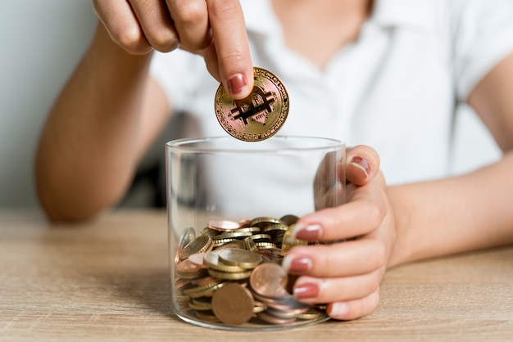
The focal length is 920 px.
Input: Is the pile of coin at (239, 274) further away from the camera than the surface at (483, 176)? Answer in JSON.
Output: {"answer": false}
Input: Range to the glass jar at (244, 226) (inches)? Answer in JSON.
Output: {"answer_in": 19.2}
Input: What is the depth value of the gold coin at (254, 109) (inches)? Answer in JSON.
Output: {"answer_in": 19.6}
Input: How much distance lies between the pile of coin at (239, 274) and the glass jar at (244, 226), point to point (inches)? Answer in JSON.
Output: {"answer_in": 1.8}
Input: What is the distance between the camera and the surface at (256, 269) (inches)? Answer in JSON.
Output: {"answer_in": 17.7}
